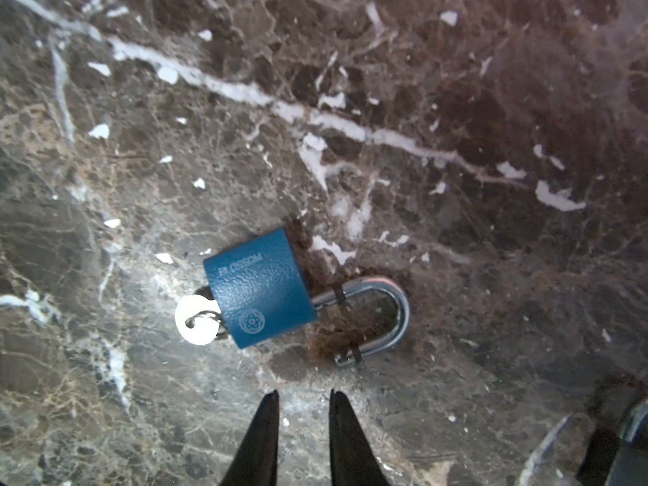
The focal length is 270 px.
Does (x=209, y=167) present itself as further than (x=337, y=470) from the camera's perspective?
Yes

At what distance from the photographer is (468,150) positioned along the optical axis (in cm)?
11.6

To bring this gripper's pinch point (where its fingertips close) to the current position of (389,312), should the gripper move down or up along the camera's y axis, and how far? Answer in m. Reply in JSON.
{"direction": "up", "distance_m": 0.025}

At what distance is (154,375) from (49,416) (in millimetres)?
56

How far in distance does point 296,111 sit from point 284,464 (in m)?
0.148

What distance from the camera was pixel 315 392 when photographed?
0.121 metres

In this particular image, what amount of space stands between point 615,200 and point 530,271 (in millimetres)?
41

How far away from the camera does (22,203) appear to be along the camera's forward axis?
4.21 inches

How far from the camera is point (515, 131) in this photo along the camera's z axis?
0.116 m

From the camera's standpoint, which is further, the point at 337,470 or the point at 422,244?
the point at 422,244

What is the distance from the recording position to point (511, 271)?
12.1 cm

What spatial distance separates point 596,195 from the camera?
120mm

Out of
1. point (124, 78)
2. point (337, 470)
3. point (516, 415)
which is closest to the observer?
point (337, 470)

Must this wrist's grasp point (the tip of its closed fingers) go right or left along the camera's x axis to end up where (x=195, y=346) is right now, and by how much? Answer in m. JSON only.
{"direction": "left", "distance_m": 0.049}

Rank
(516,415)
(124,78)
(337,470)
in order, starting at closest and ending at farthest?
(337,470) → (124,78) → (516,415)

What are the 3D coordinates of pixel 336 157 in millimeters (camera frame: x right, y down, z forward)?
(5, -32, 113)

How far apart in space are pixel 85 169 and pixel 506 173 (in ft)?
0.572

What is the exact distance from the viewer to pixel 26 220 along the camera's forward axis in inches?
4.24

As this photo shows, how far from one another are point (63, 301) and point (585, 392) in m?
0.235

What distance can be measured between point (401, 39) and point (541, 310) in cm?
11.9

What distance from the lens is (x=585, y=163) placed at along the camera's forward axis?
119 mm

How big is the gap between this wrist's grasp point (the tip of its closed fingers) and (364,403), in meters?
0.043

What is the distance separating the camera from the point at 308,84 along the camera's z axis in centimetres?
11.0

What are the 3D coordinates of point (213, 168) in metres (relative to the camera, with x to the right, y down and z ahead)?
(-0.046, -0.029, 0.111)

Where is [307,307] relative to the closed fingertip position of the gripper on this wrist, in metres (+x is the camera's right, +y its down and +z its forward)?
(0.002, -0.030, 0.012)

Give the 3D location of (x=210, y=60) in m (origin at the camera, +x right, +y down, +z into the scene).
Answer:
(-0.045, -0.068, 0.107)

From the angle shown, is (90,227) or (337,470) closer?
(337,470)
